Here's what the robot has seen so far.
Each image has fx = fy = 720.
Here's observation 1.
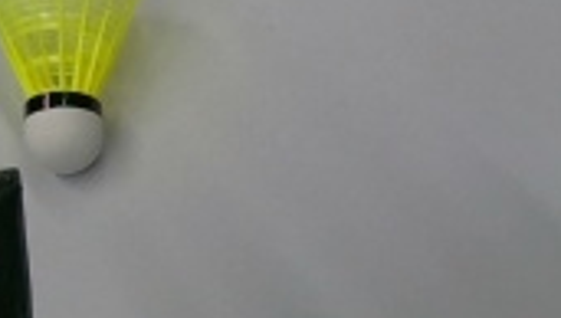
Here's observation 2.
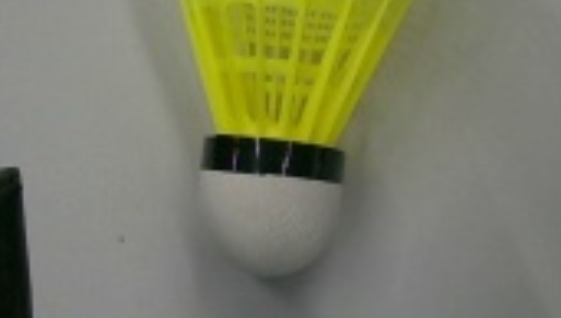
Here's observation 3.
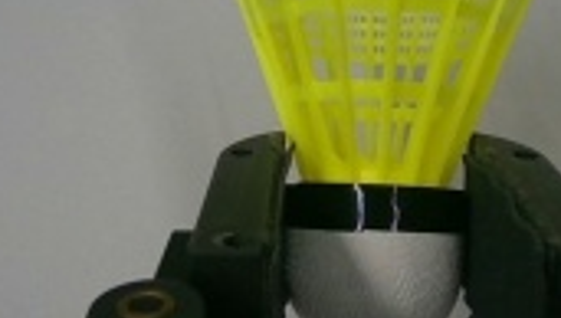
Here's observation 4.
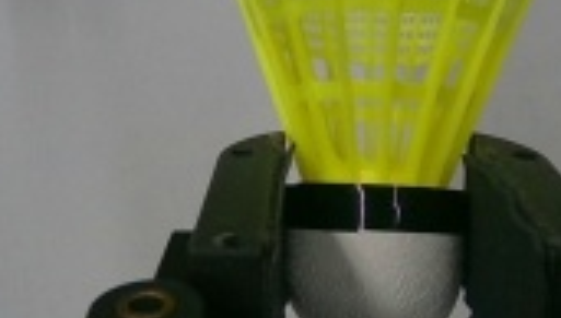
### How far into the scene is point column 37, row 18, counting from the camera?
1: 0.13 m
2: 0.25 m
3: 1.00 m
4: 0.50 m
2

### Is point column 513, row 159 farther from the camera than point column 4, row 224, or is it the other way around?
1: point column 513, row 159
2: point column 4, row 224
2

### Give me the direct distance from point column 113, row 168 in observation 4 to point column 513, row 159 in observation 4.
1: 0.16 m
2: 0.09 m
1

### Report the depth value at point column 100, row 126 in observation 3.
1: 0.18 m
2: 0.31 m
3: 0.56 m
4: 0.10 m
1

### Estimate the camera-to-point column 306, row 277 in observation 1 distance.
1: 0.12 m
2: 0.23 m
2

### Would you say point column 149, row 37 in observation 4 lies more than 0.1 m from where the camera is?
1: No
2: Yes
2

